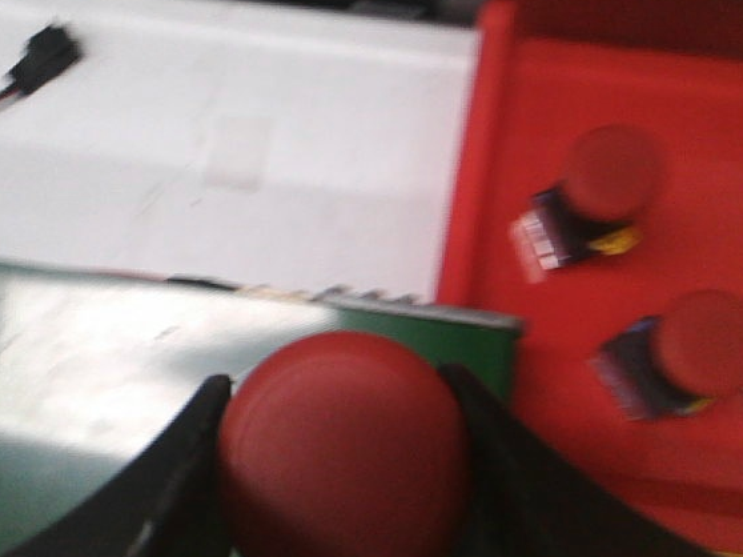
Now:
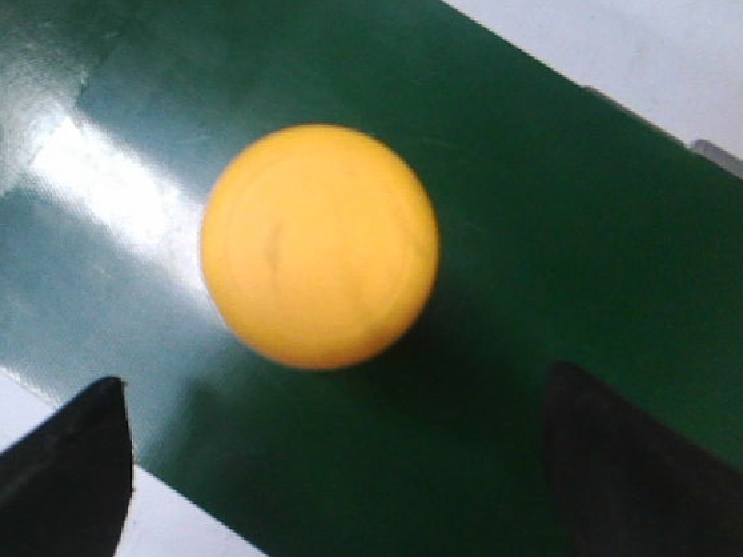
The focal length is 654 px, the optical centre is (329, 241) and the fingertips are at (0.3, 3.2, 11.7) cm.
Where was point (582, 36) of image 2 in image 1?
[282, 215]
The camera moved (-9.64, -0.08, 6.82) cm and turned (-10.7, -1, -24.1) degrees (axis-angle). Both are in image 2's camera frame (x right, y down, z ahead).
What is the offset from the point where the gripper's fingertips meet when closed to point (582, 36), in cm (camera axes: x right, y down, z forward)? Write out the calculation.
In image 1: (282, 215)
Lens distortion: small
With the camera's turn undone = (282, 215) rotated by (10.7, 1, 24.1) degrees = (333, 79)
Disparity in x = 333 − 582 = -249 px
Pixels from centre = 333 − 329 = 4 px
Depth = (focal length × move right − pixels from centre × move ahead) / disparity = (654 × (-9.64) − 4 × 6.82) / (-249) = (-6304.56 − 27.28) / (-249) = -6331.84 / (-249) = 25.4 cm
Right of the camera = (x − centre x) × depth / focal length = (582 − 329) × 25.4 / 654 = 9.8 cm
Down from the camera = (y − centre y) × depth / focal length = (36 − 241) × 25.4 / 654 = -8.0 cm
From the fingertips = (right, down, depth) − fingertips = (9.8, -8.0, 25.4) − (0.3, 3.2, 11.7) = (9.5, -11.2, 13.7) cm
Between the fingers? no
